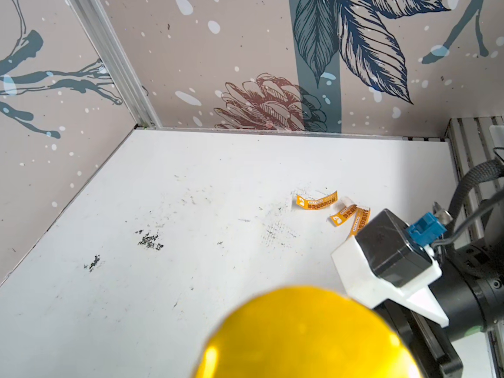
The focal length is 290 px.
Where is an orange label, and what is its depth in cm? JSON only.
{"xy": [321, 203], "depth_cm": 49.1}
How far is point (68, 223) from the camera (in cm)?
55.2
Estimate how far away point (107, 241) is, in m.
0.51
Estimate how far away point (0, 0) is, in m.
0.48
